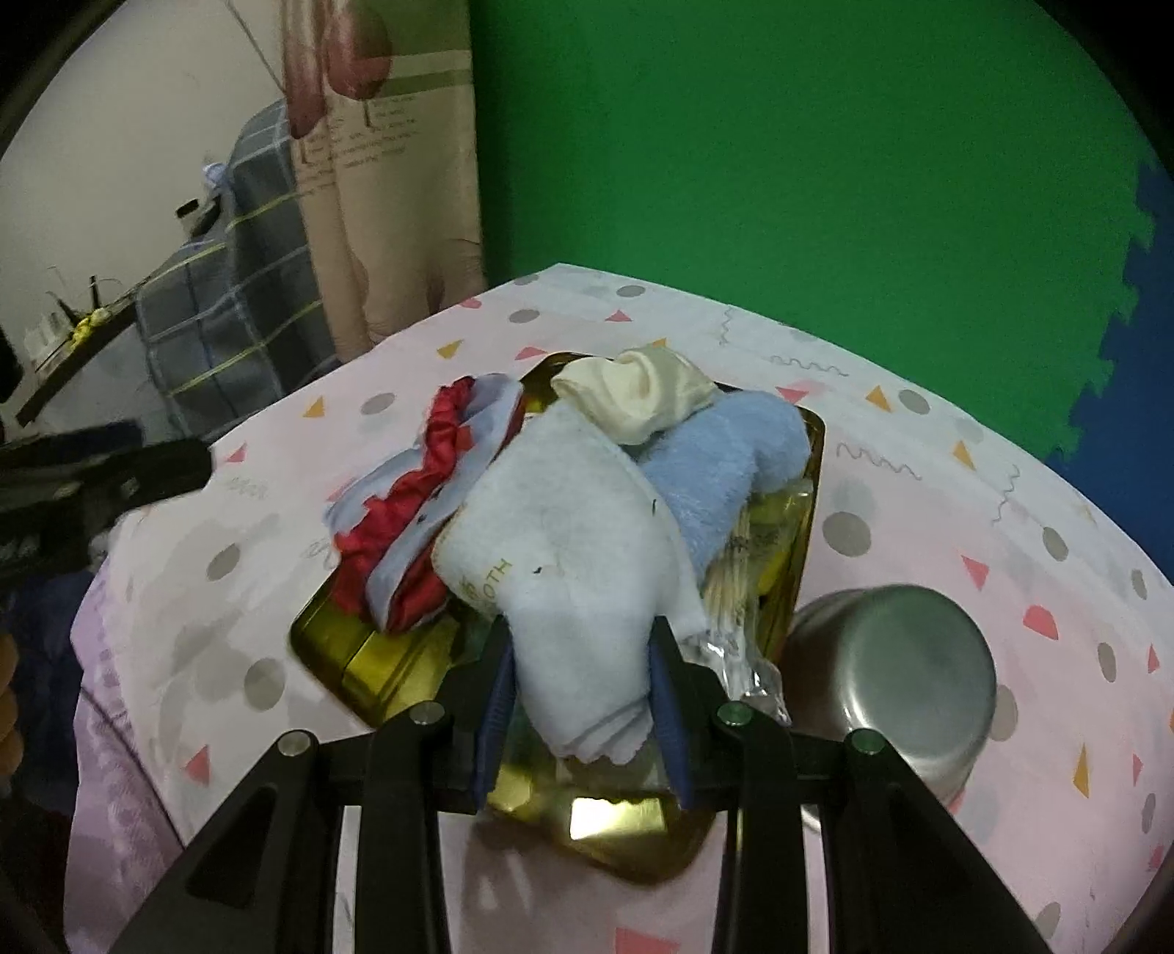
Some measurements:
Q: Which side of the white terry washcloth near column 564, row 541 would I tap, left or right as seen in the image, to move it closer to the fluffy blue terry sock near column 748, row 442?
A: left
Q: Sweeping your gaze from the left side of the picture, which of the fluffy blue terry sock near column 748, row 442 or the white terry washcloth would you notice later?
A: the fluffy blue terry sock
